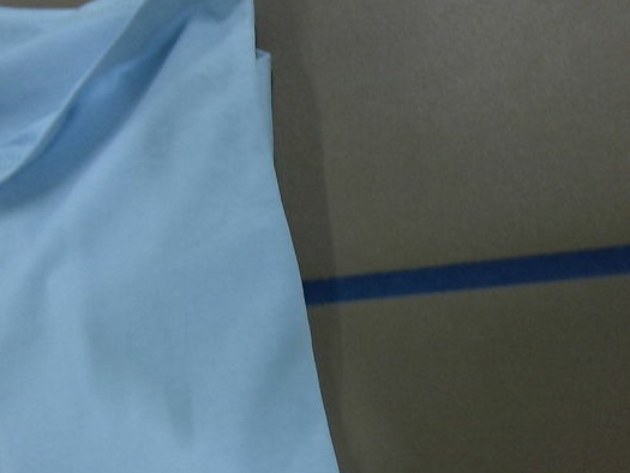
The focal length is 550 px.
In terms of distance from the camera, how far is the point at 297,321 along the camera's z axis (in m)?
0.21

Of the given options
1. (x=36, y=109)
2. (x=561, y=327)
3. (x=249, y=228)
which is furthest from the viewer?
(x=36, y=109)

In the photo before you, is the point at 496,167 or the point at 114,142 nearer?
the point at 496,167

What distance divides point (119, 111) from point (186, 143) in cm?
3.6

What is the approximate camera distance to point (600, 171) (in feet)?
0.65

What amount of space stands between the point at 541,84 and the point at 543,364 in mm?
100

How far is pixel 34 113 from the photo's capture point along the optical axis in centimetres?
24.7

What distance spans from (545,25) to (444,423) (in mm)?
150

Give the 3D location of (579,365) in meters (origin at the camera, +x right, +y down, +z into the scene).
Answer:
(0.089, 0.044, 0.191)

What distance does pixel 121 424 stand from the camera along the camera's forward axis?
21.4cm

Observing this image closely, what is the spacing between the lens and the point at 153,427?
0.21 metres

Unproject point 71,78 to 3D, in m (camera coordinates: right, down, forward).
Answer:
(-0.109, -0.071, 0.245)

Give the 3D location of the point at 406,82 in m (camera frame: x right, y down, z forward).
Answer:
(0.035, -0.060, 0.216)

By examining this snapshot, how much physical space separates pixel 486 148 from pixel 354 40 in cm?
6.8

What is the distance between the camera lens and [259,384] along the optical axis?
8.16 inches

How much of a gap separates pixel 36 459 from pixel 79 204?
4.08 inches

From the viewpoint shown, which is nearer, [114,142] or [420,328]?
[420,328]

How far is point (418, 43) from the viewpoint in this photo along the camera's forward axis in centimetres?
21.7

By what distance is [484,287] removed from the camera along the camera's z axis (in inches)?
7.89

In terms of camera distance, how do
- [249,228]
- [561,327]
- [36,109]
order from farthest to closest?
1. [36,109]
2. [249,228]
3. [561,327]

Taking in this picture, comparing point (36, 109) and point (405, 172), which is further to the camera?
point (36, 109)

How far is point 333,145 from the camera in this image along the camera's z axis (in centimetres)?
21.8

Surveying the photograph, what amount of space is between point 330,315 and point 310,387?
2.7cm
